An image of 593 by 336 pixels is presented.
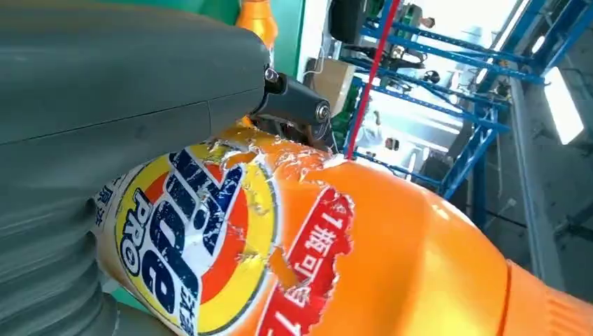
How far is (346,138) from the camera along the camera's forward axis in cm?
308.4

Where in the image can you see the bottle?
(392, 237)
